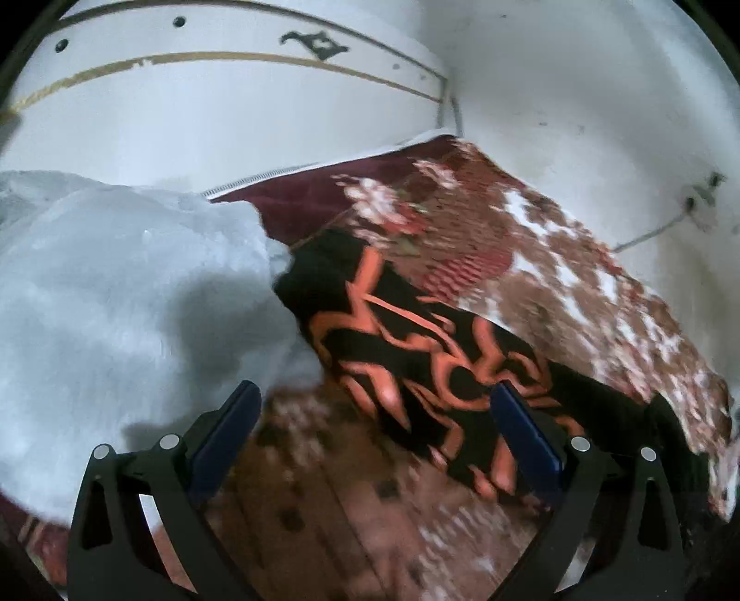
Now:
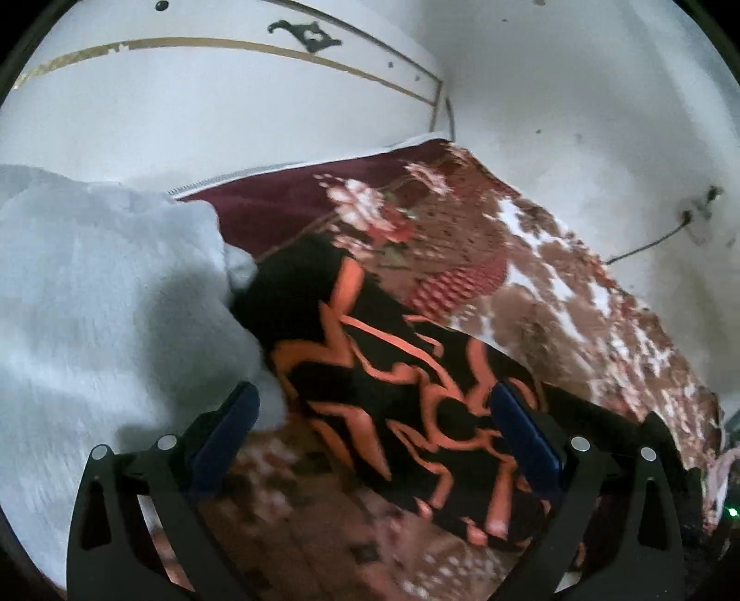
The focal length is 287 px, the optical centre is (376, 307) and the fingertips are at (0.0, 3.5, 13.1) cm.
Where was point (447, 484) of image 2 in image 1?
[458, 438]
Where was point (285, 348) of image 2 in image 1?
[320, 318]
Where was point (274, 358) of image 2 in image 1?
[311, 326]
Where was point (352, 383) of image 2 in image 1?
[376, 347]
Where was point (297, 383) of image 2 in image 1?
[330, 346]
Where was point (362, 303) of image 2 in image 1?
[381, 285]
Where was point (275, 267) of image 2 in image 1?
[307, 255]
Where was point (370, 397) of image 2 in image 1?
[391, 359]
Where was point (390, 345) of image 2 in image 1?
[406, 319]
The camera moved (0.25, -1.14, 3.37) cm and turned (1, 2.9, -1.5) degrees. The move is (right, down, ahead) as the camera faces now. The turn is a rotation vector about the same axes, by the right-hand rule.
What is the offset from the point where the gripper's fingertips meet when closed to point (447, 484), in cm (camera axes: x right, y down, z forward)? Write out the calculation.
Match in image 1: (458, 438)
Lens distortion: too large to triangulate
Estimated depth: about 14.3 cm
Right of the camera: about 4.2 cm
Down from the camera: about 10.5 cm
Offset = (right, down, depth) - fingertips = (4.2, 10.5, 14.3) - (0.0, 3.5, 13.1) = (4.2, 7.0, 1.2) cm
Would closing now pinch that exact spot? no
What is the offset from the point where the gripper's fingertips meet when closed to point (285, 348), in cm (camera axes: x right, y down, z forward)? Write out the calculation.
Match in image 1: (320, 318)
Lens distortion: small
Corrected for the turn = (320, 318) rotated by (-1, -2.9, 1.5) degrees = (304, 321)
Disparity in y = 321 - 348 = -27 px
Pixels from centre = 321 - 307 = 14 px
Depth = (focal length * move down - pixels from centre * move ahead) / disparity = (287 * (-1.14) - 14 * 3.37) / (-27) = (-327.18 - 47.18) / (-27) = -374.36 / (-27) = 13.9 cm
Right of the camera: about -4.6 cm
Down from the camera: about 2.1 cm
Offset = (right, down, depth) - fingertips = (-4.6, 2.1, 13.9) - (0.0, 3.5, 13.1) = (-4.6, -1.4, 0.8) cm
Would closing now pinch that exact spot? maybe
